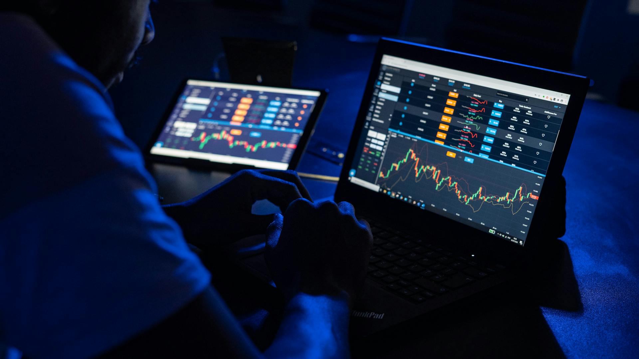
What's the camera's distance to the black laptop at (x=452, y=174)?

94.4 cm.

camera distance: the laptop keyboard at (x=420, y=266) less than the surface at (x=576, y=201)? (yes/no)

Yes.

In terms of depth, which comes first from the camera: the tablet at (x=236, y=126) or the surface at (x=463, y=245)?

The surface at (x=463, y=245).

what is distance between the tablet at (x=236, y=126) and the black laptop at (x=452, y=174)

41.9 cm.

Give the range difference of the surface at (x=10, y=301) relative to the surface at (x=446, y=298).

-24.8 cm.

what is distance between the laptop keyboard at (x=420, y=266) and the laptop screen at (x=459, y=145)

17.4 cm.

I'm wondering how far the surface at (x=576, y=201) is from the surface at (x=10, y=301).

85.3 cm.

